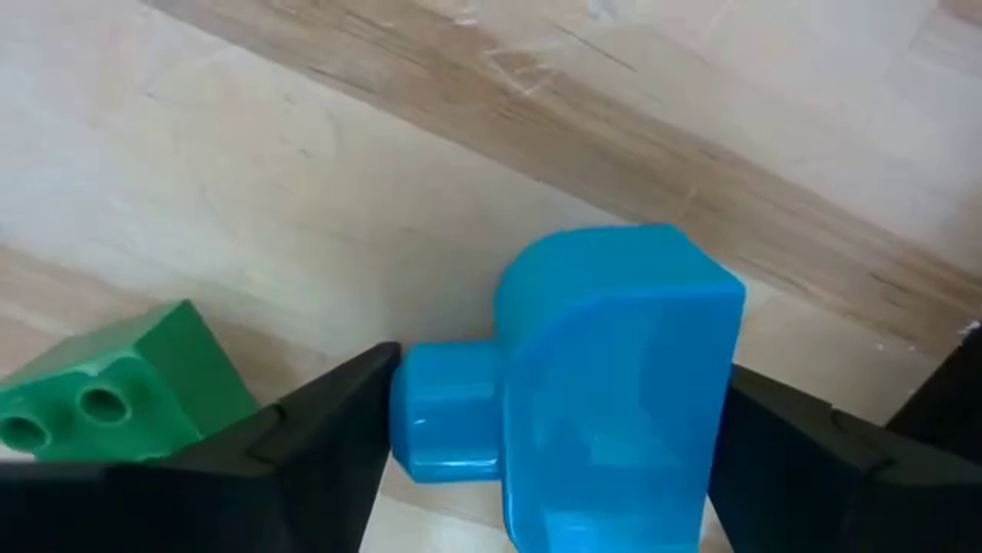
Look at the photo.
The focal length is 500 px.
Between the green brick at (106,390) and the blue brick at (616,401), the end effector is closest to the blue brick.
